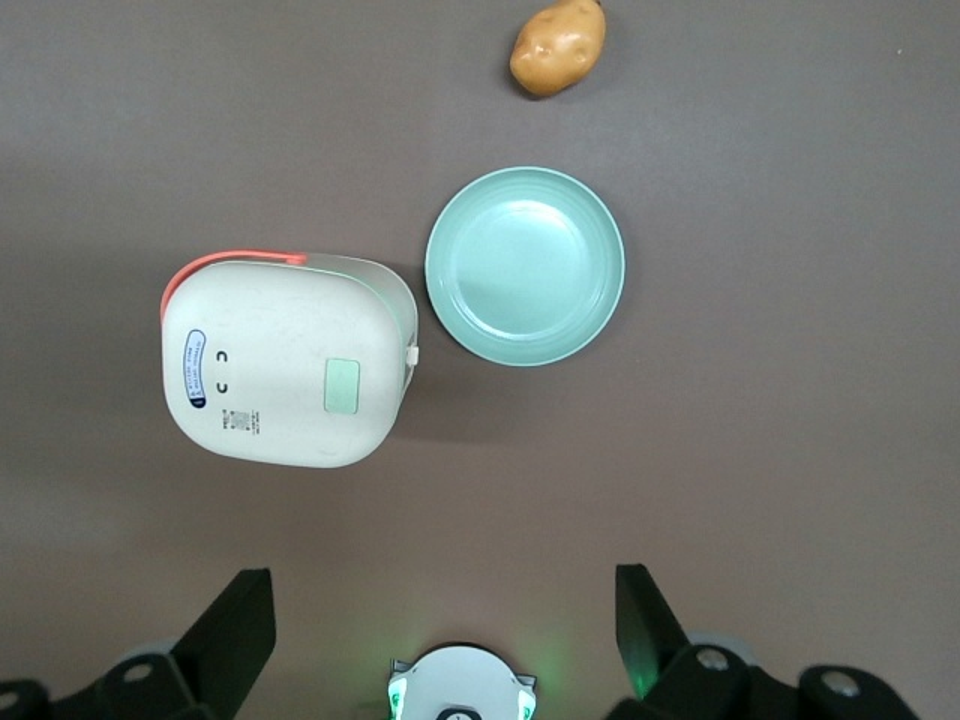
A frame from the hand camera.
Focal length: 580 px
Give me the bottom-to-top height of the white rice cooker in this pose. 188 millimetres
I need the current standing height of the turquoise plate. 18 millimetres
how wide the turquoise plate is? 198 millimetres
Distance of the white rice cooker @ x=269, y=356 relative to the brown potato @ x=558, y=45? 359 millimetres
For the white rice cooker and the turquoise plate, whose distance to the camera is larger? The turquoise plate
